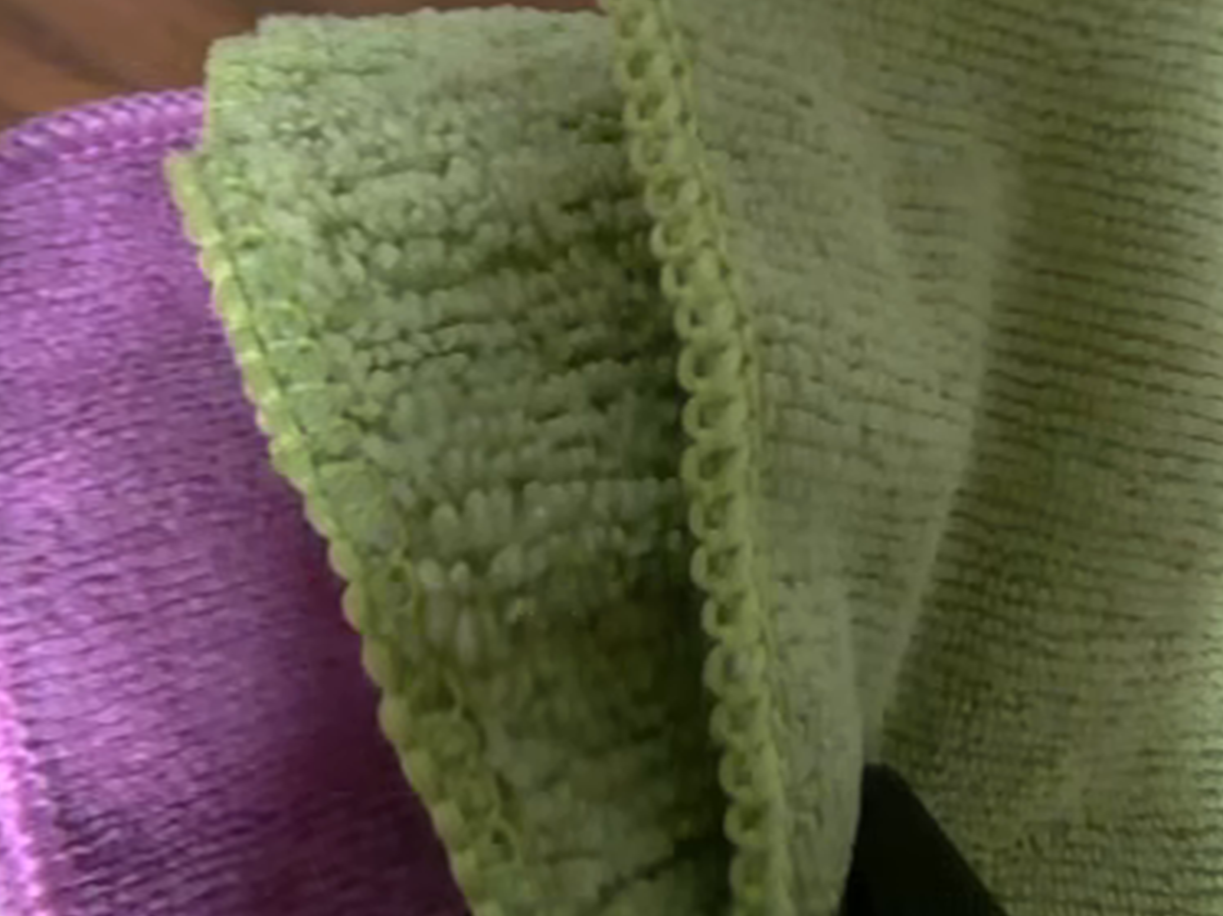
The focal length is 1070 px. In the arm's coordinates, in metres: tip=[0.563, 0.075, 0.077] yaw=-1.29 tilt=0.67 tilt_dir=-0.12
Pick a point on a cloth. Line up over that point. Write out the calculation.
Cloth: at (125, 750)
Spot straight below the gripper: (723, 816)
Error right in the image: about -0.053 m
Error up in the image: about 0.004 m
Image right, in the arm's axes = (cos(yaw), sin(yaw)) = (cos(-1.29), sin(-1.29)) = (0.277, -0.961)
Image up, in the arm's axes = (-sin(yaw), cos(yaw)) = (0.961, 0.277)
Move = error right * image right + error up * image up = -0.053 * (0.277, -0.961) + 0.004 * (0.961, 0.277) = (-0.011, 0.052) m
Target = tip + move = (0.563, 0.075) + (-0.011, 0.052) = (0.552, 0.127) m
Distance to move = sqrt((-0.011)^2 + 0.052^2) = 0.053 m
Lined up already (within 0.02 m)? 0.053 >= 0.02, so no
